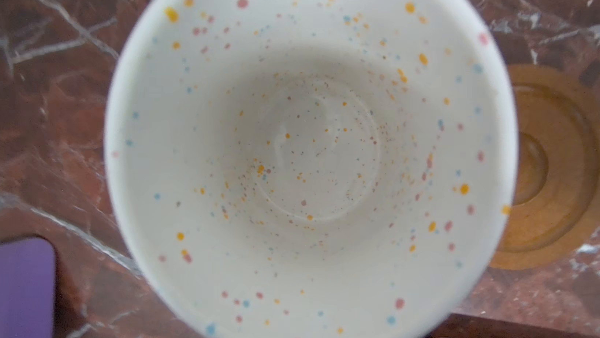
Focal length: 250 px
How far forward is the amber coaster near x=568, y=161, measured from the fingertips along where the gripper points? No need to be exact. 0.06 m
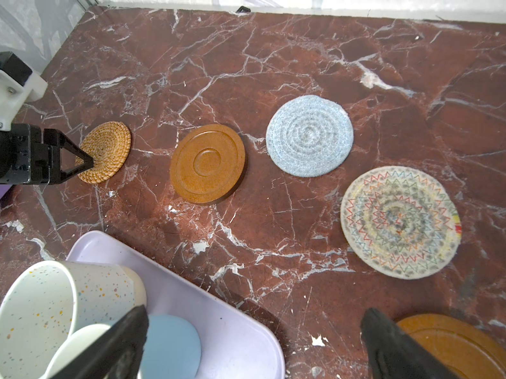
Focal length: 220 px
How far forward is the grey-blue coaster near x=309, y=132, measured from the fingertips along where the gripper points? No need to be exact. 0.21 m
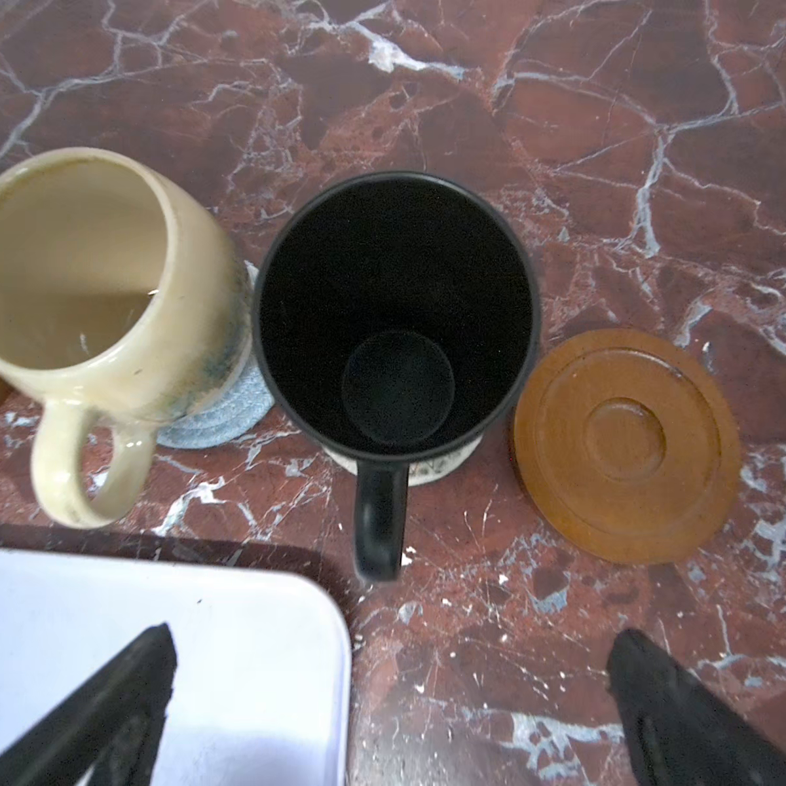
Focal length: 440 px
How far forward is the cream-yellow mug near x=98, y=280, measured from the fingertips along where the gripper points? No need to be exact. 0.16 m
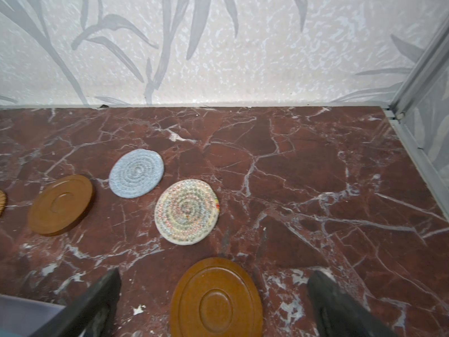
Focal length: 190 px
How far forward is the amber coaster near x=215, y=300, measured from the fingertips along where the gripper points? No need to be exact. 0.08 m
